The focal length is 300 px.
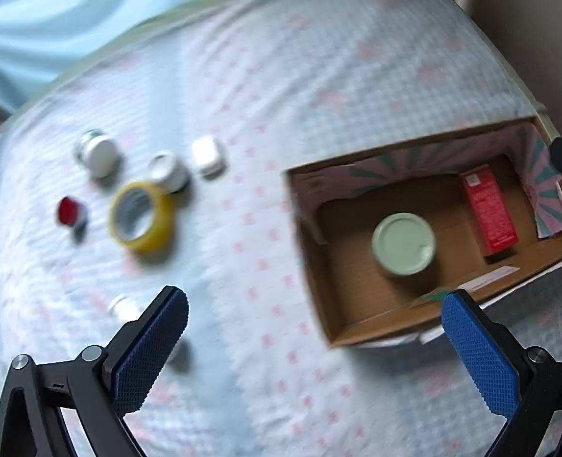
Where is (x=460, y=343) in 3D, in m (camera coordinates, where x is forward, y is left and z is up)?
(0.088, -0.062, -0.043)

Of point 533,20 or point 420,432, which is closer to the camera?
point 420,432

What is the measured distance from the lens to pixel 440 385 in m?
0.290

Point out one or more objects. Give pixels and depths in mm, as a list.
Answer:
- small red cap [69, 211]: 420 mm
- bed [266, 75]: 440 mm
- open cardboard box [555, 255]: 218 mm
- white-lidded bottle [96, 152]: 413 mm
- white case [207, 155]: 411 mm
- yellow tape roll [138, 215]: 428 mm

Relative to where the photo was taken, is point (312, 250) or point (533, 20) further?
point (533, 20)

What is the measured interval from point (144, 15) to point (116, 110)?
509 mm

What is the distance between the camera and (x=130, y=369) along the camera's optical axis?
0.076 metres

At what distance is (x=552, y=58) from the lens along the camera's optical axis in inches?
14.30

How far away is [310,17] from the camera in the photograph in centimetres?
45.8

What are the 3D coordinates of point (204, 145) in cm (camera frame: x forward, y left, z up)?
(41.6, 11.3, 11.7)

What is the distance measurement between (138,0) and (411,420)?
3.810 ft

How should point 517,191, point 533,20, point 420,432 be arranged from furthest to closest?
point 533,20
point 517,191
point 420,432

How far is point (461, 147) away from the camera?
28.3cm

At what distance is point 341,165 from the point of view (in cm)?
28.9

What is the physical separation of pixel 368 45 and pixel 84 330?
66.7cm

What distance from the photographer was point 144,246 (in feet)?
1.281

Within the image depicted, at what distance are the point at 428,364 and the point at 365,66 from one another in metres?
0.435

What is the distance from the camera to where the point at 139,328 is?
89 mm
